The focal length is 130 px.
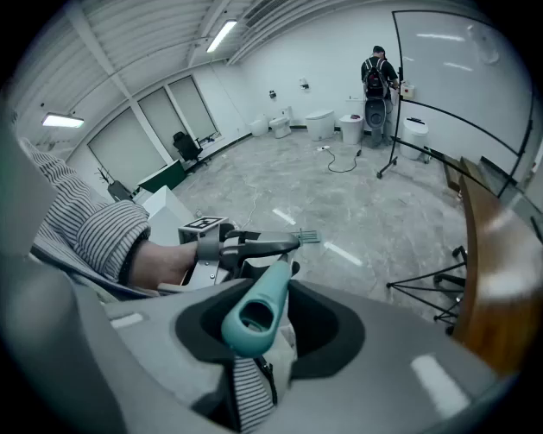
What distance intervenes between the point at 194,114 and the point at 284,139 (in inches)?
112.22

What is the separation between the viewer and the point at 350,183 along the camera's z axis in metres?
1.261

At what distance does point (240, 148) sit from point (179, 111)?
2.144 metres

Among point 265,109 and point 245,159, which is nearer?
point 245,159

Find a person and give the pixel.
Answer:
(376, 81)

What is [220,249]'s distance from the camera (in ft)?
0.596

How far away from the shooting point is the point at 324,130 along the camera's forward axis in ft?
6.958

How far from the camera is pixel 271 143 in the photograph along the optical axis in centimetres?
281.2

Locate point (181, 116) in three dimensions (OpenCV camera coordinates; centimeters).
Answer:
(-252.5, -283.4, 266.1)

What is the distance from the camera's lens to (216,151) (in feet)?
12.070

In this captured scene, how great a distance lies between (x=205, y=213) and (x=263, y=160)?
4.443 feet

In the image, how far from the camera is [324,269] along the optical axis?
0.813 metres

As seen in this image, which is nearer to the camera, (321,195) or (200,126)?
(321,195)

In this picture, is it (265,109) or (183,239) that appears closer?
(183,239)

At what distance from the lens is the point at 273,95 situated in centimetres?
286.8

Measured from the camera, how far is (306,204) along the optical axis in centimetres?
123.8

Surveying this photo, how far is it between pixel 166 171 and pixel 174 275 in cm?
378.6

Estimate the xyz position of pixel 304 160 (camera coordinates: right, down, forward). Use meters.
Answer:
(0.499, -0.867, 1.854)
